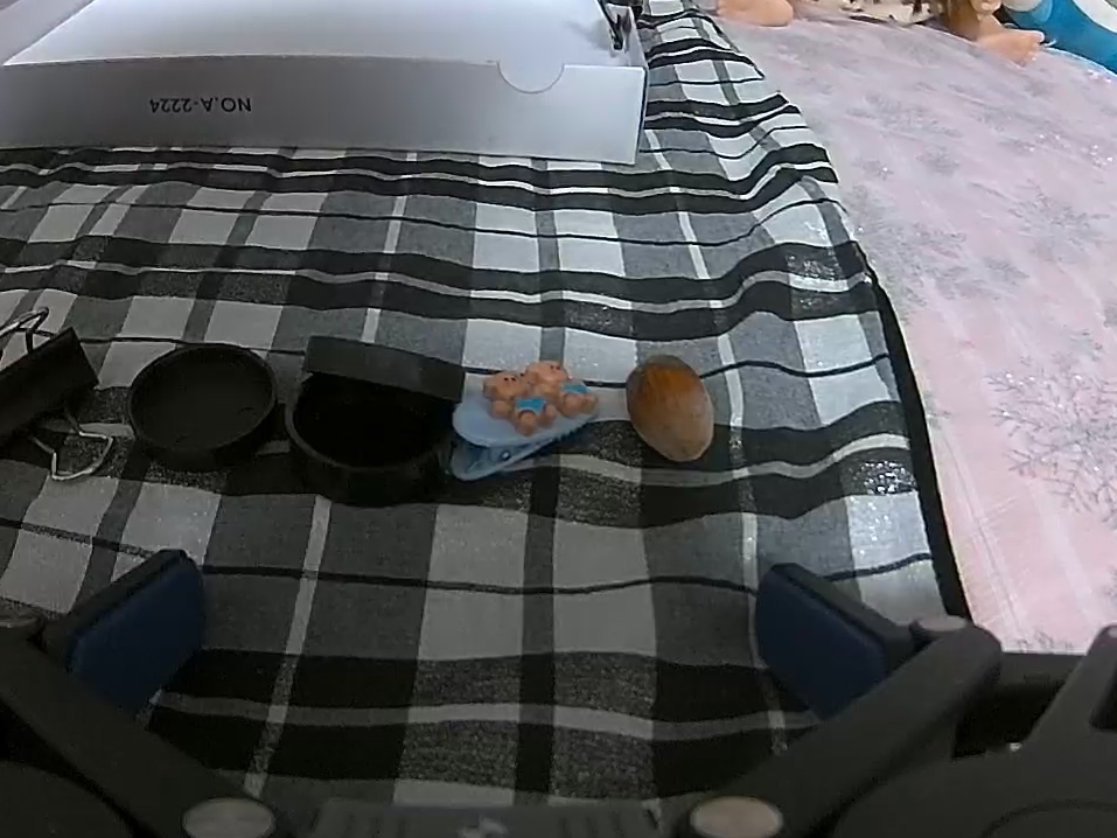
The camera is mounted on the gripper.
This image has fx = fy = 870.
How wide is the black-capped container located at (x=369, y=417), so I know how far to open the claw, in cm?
3 centimetres
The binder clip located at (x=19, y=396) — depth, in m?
0.18 metres
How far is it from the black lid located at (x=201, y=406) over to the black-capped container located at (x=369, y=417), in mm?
41 millimetres
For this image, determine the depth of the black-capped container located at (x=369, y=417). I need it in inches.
7 inches
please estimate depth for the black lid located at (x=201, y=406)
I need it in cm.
19 centimetres
